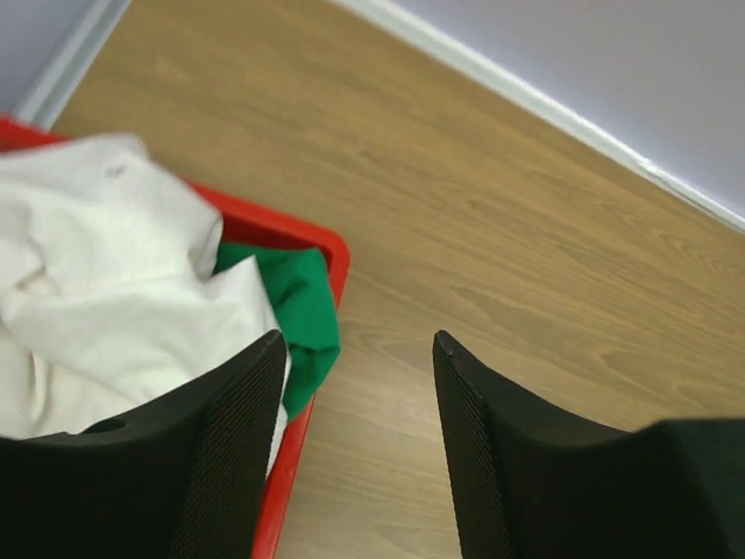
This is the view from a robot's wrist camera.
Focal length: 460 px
Does the red basket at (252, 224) lie closer than 9 centimetres to the tips of the claw? Nope.
Along the gripper's pointing direction, would the cloth at (293, 274) lie beyond a 17 centimetres advance? Nope.
Give the lateral move that would center the gripper on the cloth at (293, 274). [centimeters] 4.2 centimetres left.
